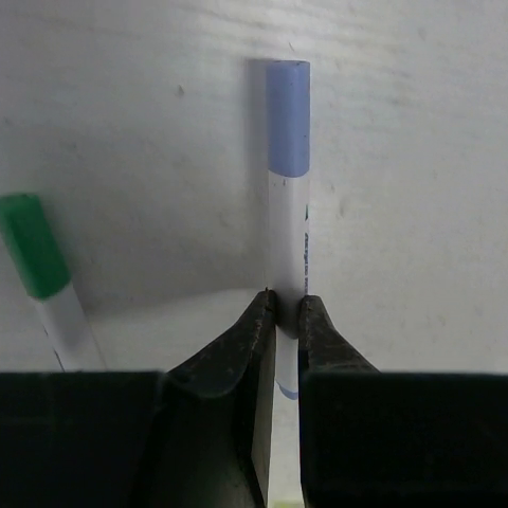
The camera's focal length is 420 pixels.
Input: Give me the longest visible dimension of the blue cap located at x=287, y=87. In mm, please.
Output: I'd say 31 mm.
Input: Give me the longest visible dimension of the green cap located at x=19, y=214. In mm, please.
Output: I'd say 31 mm.
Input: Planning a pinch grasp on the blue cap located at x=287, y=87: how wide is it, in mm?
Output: Around 12 mm, I'd say.
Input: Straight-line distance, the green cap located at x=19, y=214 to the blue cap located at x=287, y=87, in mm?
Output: Estimated: 82 mm.
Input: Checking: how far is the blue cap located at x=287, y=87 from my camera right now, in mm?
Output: It's roughly 111 mm from the lens.
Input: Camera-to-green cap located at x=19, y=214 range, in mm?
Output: I'd estimate 114 mm.
